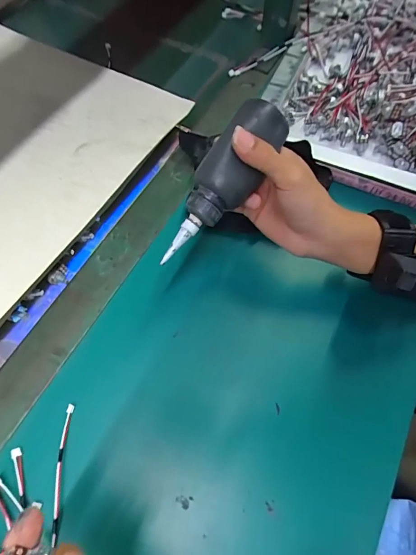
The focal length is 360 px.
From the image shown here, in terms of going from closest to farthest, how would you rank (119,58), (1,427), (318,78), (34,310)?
(1,427)
(34,310)
(318,78)
(119,58)

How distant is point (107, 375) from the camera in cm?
35.6

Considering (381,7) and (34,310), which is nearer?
(34,310)

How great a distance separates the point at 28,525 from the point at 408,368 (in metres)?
0.34

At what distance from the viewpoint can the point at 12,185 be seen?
390 millimetres

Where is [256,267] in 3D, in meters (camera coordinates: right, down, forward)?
(0.054, -0.011, 0.408)

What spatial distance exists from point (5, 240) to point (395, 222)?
36.8 centimetres

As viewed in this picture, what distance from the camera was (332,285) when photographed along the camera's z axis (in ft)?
1.29

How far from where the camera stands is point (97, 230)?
41.9cm

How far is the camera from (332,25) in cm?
54.6

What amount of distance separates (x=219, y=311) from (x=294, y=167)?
0.561ft

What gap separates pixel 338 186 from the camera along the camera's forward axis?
0.45 metres

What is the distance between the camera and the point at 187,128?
1.545 feet

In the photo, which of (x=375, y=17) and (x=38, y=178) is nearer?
(x=38, y=178)

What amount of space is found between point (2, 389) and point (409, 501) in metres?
0.37

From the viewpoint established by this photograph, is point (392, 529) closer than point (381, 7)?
Yes

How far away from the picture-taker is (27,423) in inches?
12.58

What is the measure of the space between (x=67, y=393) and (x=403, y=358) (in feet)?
1.08

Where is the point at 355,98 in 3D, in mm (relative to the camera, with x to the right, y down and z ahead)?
(193, -233, 473)

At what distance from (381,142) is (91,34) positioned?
0.54 meters

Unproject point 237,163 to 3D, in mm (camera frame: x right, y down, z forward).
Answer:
(23, -88, 280)

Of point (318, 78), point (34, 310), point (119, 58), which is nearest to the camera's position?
point (34, 310)

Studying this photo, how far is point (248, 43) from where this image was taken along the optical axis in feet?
2.06
